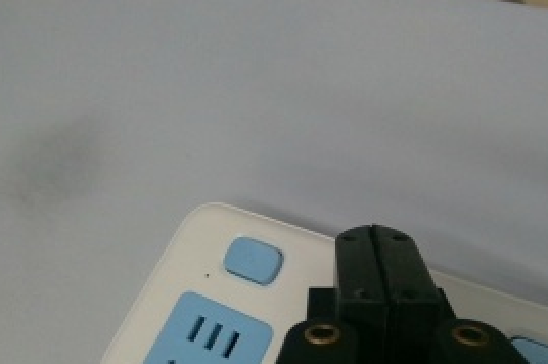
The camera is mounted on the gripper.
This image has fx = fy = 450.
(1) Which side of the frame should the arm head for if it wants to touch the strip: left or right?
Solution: left
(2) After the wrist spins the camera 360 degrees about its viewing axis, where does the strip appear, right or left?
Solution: left
